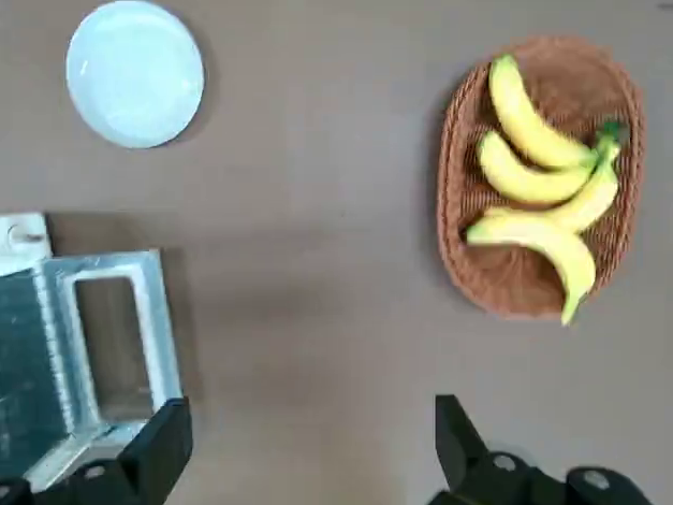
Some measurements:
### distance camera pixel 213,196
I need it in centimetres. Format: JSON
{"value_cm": 59}

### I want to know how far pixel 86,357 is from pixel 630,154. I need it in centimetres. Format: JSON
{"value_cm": 80}

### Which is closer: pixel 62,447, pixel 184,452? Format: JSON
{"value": "pixel 184,452"}

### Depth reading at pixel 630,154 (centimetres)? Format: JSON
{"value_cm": 51}

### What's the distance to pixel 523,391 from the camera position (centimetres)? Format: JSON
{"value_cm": 62}

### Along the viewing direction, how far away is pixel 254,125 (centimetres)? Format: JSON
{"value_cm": 57}

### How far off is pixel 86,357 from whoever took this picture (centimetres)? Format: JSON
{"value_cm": 62}

